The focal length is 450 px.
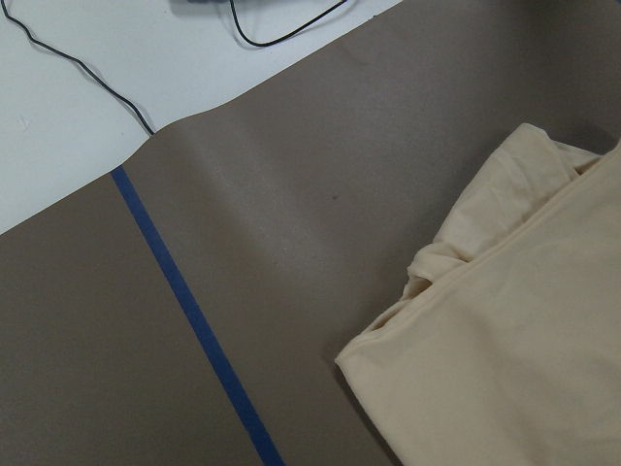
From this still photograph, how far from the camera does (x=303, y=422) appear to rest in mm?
257

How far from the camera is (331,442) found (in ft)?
0.828

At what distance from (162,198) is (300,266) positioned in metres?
0.112

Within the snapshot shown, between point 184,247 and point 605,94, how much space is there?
0.312 m

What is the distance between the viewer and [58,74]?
1.646ft

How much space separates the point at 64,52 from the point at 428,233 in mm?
468

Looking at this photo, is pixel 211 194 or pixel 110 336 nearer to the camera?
pixel 110 336

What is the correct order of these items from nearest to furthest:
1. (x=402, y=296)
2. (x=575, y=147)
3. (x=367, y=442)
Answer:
1. (x=367, y=442)
2. (x=402, y=296)
3. (x=575, y=147)

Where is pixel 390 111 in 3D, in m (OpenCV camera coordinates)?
(0.058, -0.091, 0.329)

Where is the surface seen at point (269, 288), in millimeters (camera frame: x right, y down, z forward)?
(-27, 34, 289)

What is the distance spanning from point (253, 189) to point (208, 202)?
0.108ft

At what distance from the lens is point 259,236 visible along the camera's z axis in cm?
30.3

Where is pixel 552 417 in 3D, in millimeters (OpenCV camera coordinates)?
(132, 99, 245)

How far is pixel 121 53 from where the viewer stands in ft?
1.653

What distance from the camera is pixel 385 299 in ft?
0.915

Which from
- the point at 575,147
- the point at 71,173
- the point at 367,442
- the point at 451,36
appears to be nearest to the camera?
the point at 367,442

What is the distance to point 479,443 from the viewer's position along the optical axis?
0.801 ft

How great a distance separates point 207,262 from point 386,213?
0.123m

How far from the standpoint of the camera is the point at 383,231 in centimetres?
29.5

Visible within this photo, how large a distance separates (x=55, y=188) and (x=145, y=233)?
19.5 cm

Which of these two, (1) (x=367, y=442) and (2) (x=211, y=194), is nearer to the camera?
(1) (x=367, y=442)

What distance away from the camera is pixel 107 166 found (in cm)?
44.9

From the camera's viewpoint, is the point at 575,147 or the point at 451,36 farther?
the point at 451,36
